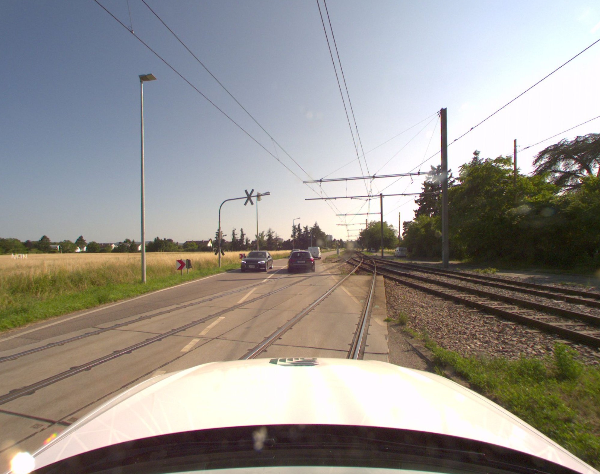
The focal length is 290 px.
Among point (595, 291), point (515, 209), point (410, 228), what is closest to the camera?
point (595, 291)

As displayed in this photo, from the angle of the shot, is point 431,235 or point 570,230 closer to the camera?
point 570,230

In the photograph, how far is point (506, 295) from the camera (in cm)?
932

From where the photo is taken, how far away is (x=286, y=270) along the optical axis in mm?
20832

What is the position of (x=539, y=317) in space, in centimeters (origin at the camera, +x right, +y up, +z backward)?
(568, -192, -716)

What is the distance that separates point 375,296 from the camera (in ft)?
30.4

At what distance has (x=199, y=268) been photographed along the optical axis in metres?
20.1

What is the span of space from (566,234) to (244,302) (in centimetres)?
2765

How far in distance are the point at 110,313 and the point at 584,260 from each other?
31.9m

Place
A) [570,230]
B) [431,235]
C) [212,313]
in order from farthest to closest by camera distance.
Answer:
[431,235]
[570,230]
[212,313]

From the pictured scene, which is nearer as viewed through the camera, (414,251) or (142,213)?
(142,213)

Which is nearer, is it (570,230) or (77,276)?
(77,276)

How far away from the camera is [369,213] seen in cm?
4992

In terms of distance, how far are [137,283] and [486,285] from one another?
15.0 meters

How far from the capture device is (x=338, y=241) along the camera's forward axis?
65.3 metres

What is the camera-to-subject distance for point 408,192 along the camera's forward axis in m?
23.4

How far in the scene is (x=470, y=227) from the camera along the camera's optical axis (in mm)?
30266

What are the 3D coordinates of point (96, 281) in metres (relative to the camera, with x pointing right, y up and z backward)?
(-7.38, -1.60, -10.24)

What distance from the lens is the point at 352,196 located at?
24494 mm

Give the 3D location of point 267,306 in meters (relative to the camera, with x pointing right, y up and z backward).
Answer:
(-0.90, -1.85, -7.79)

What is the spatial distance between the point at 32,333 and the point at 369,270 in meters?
19.3

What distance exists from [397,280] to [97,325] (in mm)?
13045

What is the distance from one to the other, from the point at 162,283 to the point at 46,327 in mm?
6104
